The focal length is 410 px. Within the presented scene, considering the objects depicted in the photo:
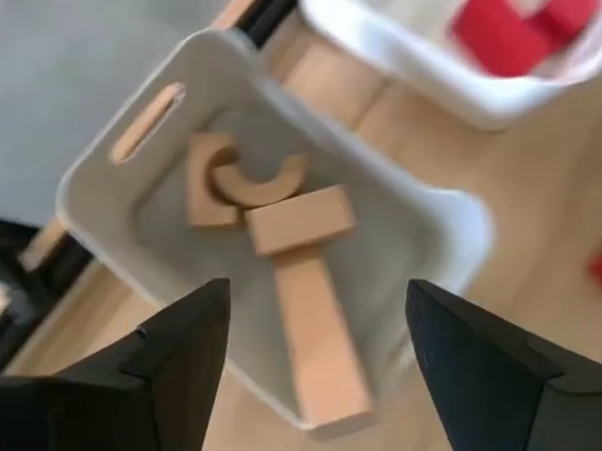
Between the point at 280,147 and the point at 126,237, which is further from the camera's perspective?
the point at 280,147

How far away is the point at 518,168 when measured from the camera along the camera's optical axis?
0.947 ft

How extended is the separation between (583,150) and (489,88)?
0.102 m

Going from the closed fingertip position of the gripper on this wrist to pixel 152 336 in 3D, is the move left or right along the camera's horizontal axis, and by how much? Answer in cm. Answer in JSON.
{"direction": "left", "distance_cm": 3.3}

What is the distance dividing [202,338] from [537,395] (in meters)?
0.057

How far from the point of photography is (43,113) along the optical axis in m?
1.204

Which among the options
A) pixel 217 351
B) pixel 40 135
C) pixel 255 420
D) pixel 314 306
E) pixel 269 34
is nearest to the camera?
pixel 217 351

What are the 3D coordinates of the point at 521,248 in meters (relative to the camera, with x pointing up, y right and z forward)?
(-0.016, 0.149, 0.278)

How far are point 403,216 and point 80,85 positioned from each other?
1263 millimetres

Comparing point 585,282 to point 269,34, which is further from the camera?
point 269,34

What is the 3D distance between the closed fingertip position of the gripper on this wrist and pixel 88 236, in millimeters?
160

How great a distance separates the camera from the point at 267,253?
0.838ft

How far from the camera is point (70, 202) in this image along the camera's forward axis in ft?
0.708

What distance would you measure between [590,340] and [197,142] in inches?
11.26

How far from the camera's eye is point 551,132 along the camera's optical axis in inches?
11.51

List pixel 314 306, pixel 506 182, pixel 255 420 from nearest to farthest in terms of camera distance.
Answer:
pixel 314 306, pixel 255 420, pixel 506 182

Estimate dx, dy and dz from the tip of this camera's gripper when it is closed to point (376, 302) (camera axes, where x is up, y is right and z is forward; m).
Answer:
(-0.032, 0.044, 0.164)

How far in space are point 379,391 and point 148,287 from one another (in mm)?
128

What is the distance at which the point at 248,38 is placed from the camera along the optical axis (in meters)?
0.302

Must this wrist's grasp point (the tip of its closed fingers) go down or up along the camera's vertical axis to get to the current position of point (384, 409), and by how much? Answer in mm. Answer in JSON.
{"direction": "down", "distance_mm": 99}

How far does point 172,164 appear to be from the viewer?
0.286 m

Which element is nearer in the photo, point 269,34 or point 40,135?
point 269,34

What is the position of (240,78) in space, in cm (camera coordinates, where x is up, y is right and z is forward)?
(9.6, -4.0, 26.3)

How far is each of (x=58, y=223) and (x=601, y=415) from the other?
0.315 m

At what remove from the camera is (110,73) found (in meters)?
1.215

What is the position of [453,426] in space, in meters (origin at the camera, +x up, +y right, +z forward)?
(-0.042, 0.032, 0.085)

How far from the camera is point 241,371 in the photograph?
7.68 inches
